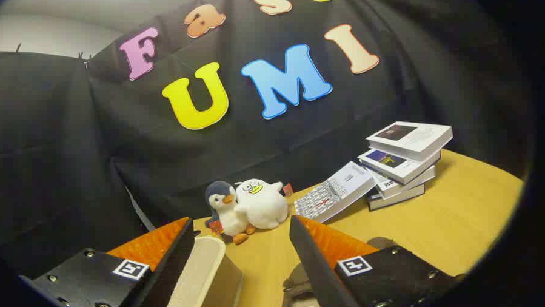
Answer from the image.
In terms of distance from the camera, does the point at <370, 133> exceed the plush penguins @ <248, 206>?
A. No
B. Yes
B.
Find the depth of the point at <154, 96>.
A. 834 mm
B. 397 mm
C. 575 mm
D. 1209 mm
A.
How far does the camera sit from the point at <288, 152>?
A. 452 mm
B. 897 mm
B.
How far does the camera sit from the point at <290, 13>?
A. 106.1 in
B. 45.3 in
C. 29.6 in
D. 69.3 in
C.
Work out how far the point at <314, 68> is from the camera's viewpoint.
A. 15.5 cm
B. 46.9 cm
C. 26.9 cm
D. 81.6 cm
D.
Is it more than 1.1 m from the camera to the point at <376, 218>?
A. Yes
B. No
B.
